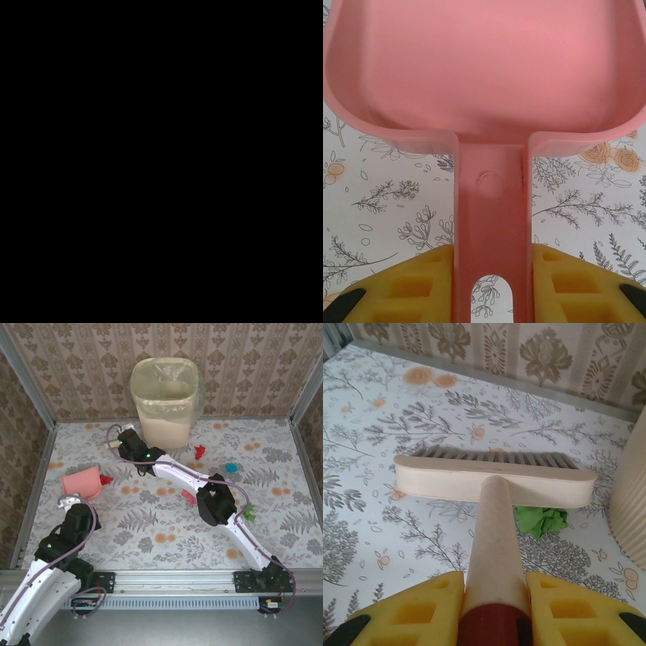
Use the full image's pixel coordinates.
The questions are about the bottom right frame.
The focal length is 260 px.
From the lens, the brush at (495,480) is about 7.0 inches away.
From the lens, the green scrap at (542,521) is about 8.6 inches away.
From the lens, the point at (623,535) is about 8.2 inches away.
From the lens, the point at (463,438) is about 11.6 inches away.
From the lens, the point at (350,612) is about 8.1 inches away.
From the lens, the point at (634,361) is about 11.2 inches away.
